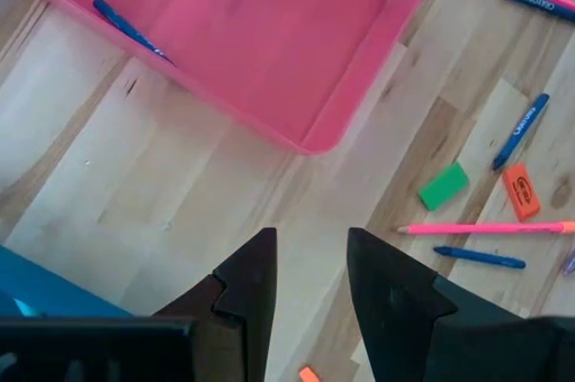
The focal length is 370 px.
The blue crayon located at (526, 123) would fall on which page of a book spread, left or right, if the image is printed mirrored?

Left.

If the image were mistakenly rotated 180 degrees, which side of centre would the blue crayon land on, left or right?

Left.

Mirror this picture across its vertical midline: is the green eraser located at (451, 181) now right or left of centre?

Left.

Which side of the green eraser located at (451, 181) is its near side to the gripper, left or right, as the camera sees it?

Left.

